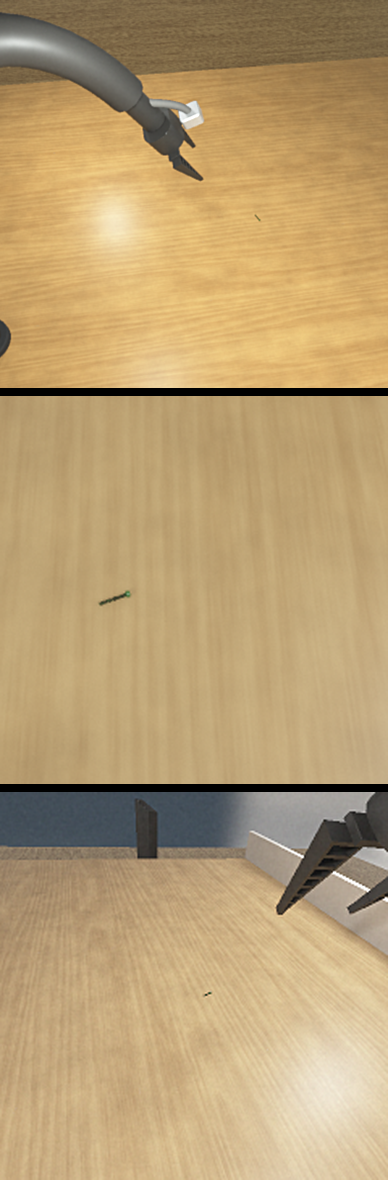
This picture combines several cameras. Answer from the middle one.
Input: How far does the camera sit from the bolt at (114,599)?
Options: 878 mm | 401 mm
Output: 401 mm
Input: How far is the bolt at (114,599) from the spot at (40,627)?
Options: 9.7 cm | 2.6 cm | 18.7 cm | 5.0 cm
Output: 5.0 cm
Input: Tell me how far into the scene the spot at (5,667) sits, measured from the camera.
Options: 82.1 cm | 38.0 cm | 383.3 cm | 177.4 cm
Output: 38.0 cm
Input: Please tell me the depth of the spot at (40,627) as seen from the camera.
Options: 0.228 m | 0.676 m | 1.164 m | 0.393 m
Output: 0.393 m
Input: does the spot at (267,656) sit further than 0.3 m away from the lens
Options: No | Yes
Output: Yes
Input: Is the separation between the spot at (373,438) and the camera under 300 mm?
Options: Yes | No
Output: No
